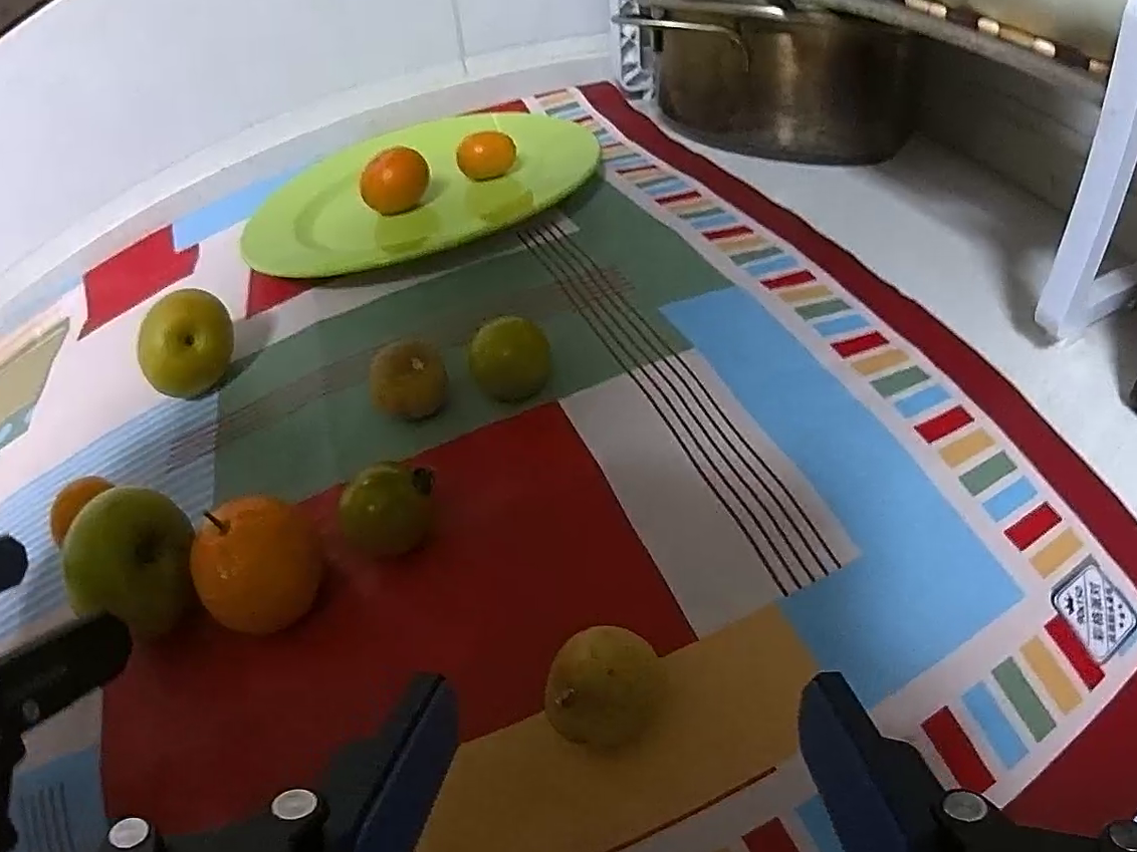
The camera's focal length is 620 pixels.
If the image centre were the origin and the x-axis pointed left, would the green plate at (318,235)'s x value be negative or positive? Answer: Positive
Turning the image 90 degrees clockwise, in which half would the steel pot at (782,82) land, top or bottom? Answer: Bottom
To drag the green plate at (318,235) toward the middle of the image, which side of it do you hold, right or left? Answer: Right
